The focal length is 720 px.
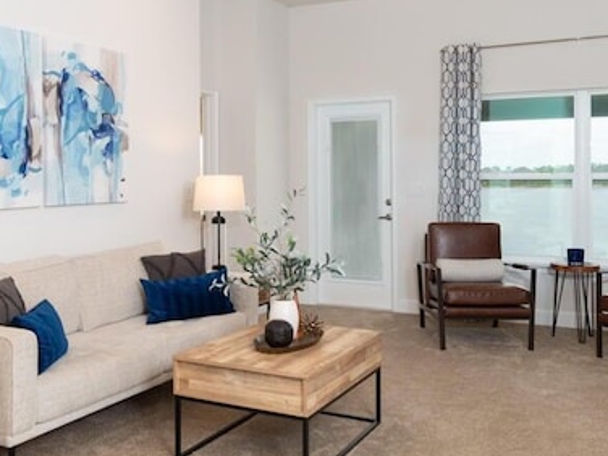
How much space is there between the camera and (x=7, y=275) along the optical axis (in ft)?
11.9

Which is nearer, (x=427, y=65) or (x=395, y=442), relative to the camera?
(x=395, y=442)

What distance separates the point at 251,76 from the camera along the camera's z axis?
651 centimetres

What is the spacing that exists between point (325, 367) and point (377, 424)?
2.50 feet

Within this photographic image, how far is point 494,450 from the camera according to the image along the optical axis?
347 centimetres

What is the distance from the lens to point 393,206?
6826 millimetres

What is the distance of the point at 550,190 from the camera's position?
6267 mm

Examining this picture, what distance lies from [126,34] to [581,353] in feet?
12.9

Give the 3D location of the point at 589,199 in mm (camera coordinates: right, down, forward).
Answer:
(2377, -240, 6115)

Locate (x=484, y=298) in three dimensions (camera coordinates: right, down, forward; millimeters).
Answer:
(1324, 515, 5392)

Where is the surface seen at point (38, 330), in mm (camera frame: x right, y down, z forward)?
(-1194, 460, 3193)

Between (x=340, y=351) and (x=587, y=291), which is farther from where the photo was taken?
(x=587, y=291)

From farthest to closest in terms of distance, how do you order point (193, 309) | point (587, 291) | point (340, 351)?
point (587, 291)
point (193, 309)
point (340, 351)

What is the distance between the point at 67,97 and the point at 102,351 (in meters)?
1.65

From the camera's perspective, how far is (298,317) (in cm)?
351

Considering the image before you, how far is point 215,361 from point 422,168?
3.95 m

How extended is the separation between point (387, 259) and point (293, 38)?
239 cm

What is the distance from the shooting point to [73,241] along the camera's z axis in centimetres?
447

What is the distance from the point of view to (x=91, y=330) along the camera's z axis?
4.00 m

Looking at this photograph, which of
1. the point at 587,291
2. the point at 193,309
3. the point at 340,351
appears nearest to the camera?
the point at 340,351

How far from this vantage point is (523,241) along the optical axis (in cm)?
639

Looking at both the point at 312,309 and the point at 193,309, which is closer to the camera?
the point at 193,309

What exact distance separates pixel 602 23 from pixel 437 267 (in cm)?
244
